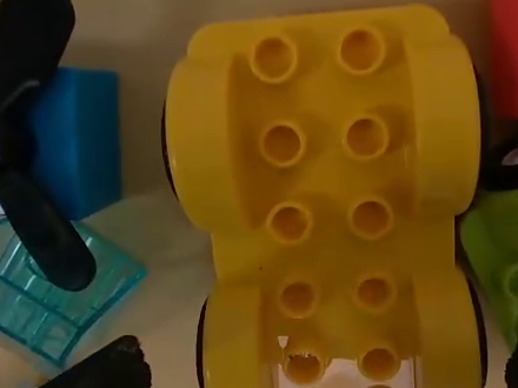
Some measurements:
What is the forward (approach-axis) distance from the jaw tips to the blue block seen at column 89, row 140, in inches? 1.0 inches
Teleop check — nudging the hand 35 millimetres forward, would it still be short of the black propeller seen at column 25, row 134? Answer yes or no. no
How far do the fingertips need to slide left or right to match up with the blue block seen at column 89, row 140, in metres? left: 0.052 metres
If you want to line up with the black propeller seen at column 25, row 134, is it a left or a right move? left
